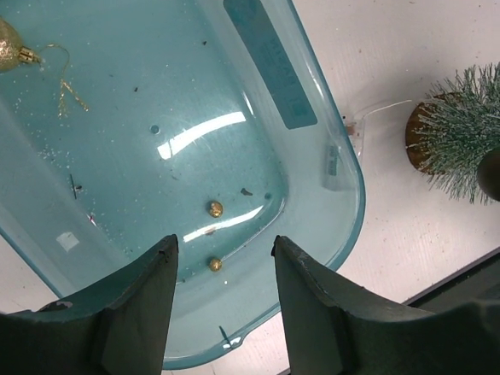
Which side of the image would the brown bauble at column 484, row 168 move toward on its way to the teal tray at column 203, row 88, the left or the right? -> left
Seen in the photo, is the brown bauble at column 484, row 168 positioned left or right of the gold ball at column 216, row 208? -> right
Ignoring horizontal offset, is the brown bauble at column 484, row 168 down or up from the teal tray at column 203, row 88 in the frame? -> down
Should the gold ball at column 216, row 208 go down or up in the frame in order to reach the teal tray at column 203, row 88? -> up
